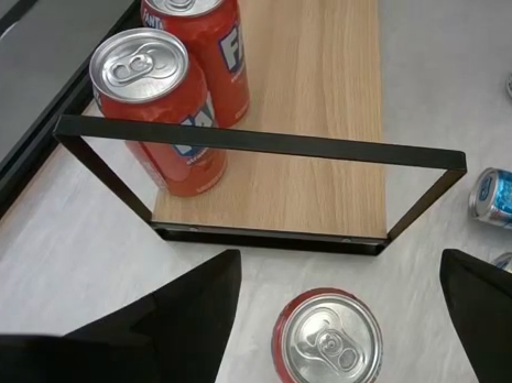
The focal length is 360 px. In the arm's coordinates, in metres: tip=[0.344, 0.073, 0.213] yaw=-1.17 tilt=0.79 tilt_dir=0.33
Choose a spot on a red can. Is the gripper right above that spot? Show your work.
Red can: at (328, 341)
Where the gripper would land: (311, 312)
Gap right in the picture ≈ 0.009 m
Gap up in the picture ≈ -0.016 m
Picture right, in the arm's axes = (cos(yaw), sin(yaw)) = (cos(-1.17), sin(-1.17)) = (0.390, -0.921)
Picture up, in the arm's axes = (-sin(yaw), cos(yaw)) = (0.921, 0.390)
Move = gap right × picture right + gap up × picture up = 0.009 × (0.390, -0.921) + (-0.016) × (0.921, 0.390) = (-0.011, -0.015) m
Target = tip + move = (0.344, 0.073) + (-0.011, -0.015) = (0.333, 0.058) m
Length of the move = √((-0.011)² + (-0.015)²) = 0.019 m
Lined up (within 0.02 m)? 0.019 < 0.02, so yes
